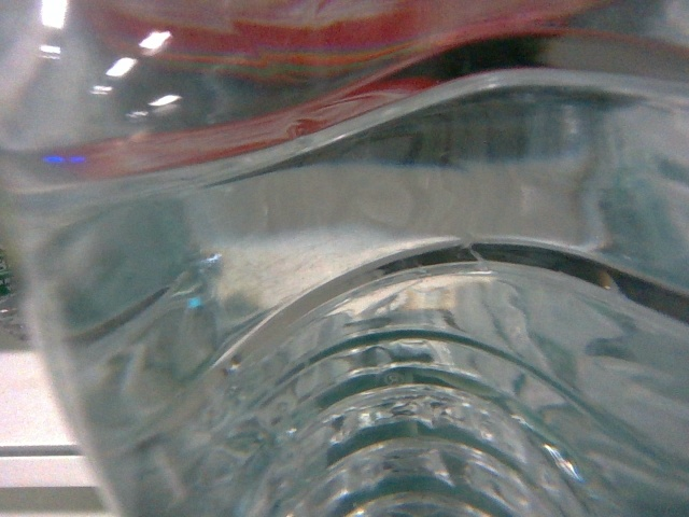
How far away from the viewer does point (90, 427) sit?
The scene depth at point (90, 427) is 20.7 cm.
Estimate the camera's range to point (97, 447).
The estimated depth of point (97, 447) from the camera is 20.0 cm.
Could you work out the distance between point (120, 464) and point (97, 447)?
The real-world distance between point (120, 464) and point (97, 447) is approximately 2.0 cm.
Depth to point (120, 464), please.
Looking through the camera, point (120, 464) is about 18.9 cm away.
